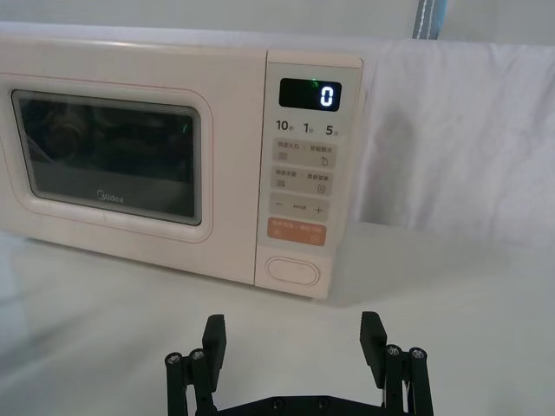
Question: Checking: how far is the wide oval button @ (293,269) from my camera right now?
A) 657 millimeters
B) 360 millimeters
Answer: B)

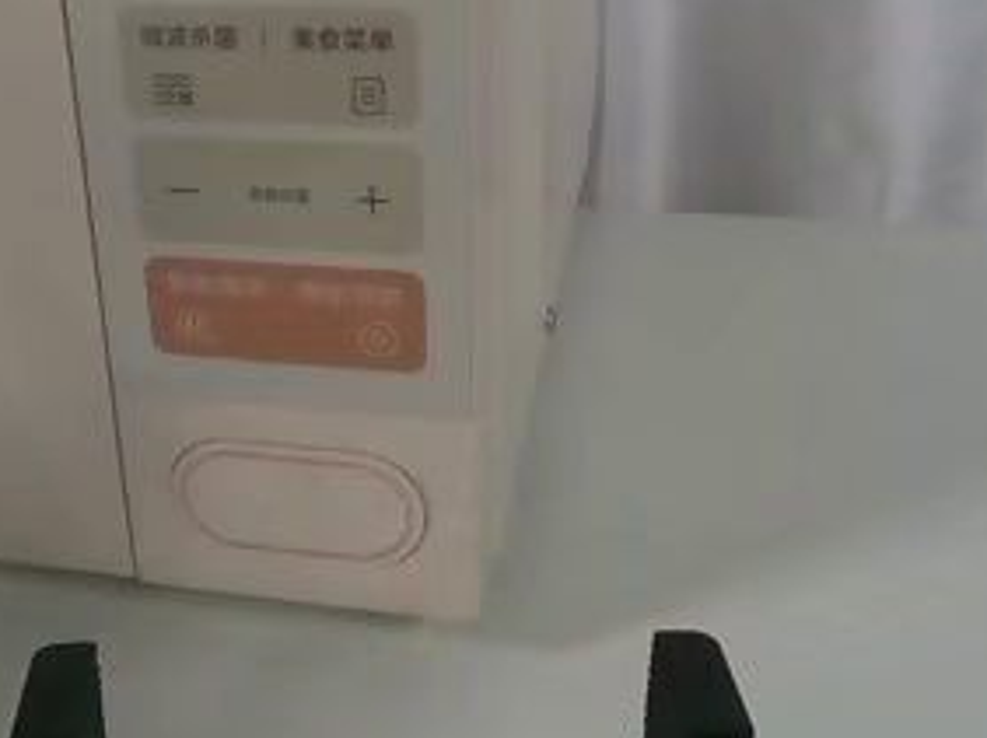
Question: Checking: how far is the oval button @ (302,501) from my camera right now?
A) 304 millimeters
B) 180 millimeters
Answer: A)

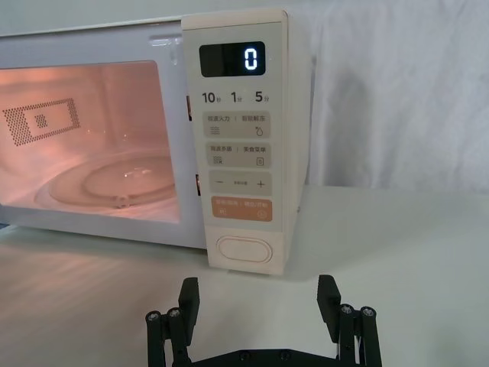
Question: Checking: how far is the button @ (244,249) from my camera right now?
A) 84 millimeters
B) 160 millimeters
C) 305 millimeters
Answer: C)

